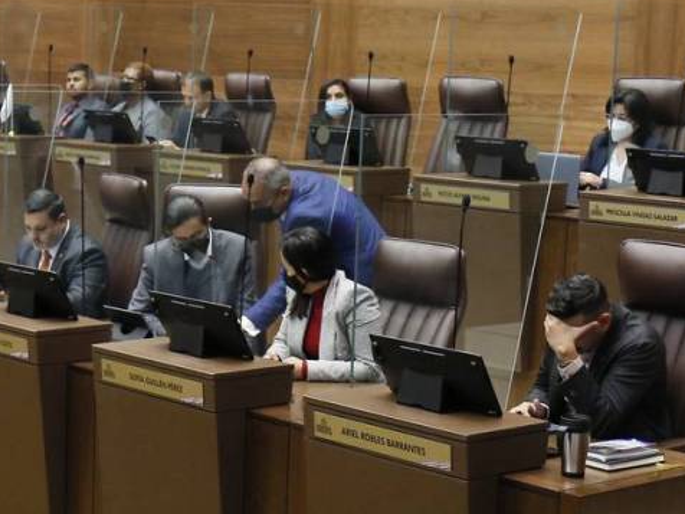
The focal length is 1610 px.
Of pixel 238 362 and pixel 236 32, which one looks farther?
pixel 236 32

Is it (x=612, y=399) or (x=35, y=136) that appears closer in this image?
(x=612, y=399)

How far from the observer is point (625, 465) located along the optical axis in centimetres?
294

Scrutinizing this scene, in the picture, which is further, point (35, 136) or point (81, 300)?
point (35, 136)

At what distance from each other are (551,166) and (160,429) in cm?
244

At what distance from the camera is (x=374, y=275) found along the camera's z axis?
3984 mm

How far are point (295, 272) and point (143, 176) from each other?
5.22 ft

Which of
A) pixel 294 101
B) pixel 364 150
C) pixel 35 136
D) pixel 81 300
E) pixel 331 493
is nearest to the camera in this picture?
pixel 331 493

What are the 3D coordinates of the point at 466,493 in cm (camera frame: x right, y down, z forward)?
(21, 40, 274)

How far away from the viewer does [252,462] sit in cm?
328

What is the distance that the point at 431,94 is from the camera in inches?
326

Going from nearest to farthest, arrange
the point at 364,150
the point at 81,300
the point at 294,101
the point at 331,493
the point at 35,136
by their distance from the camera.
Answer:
the point at 331,493
the point at 81,300
the point at 364,150
the point at 35,136
the point at 294,101

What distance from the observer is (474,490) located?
2748mm

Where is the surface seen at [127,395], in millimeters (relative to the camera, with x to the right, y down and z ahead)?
(-458, 295, 3414)

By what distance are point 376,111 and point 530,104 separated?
2.87ft

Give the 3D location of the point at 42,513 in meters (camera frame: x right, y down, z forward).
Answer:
(-0.70, 0.60, 3.70)

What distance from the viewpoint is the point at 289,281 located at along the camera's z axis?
380cm

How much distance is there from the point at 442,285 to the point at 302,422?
82 centimetres

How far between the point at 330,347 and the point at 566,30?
4701mm

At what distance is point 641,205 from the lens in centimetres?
481

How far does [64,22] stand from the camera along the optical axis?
35.3 feet

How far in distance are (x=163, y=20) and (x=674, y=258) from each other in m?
6.88

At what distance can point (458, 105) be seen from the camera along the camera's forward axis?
7.54 metres
